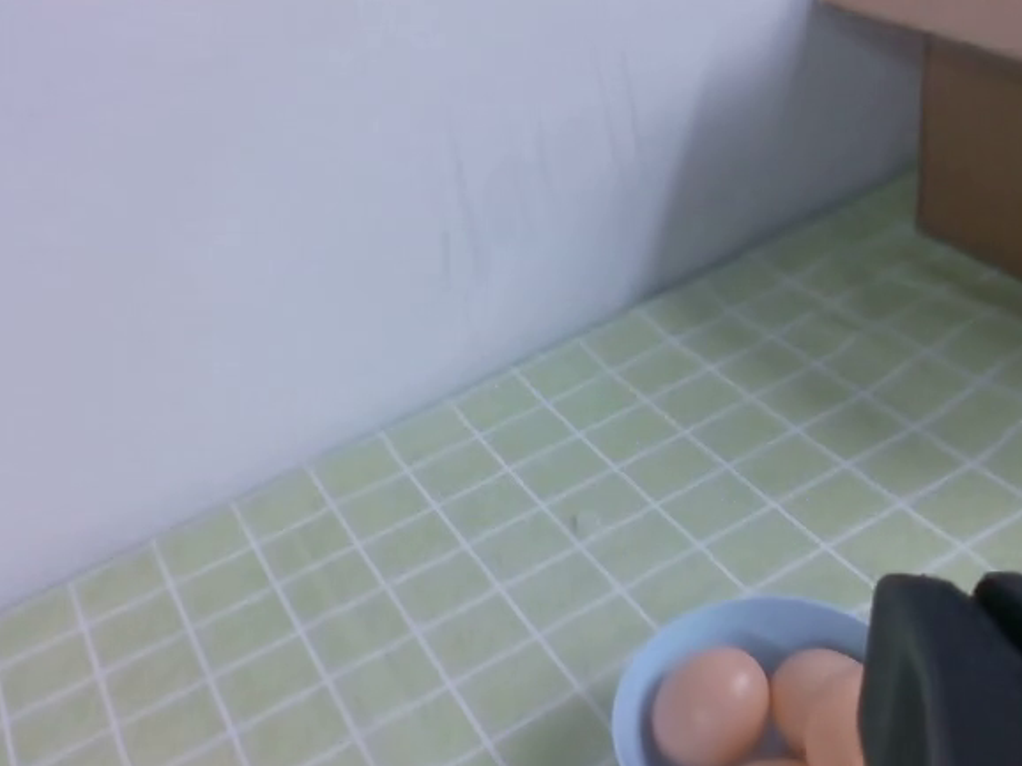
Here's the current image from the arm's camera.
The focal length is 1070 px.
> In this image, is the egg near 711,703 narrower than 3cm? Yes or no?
no
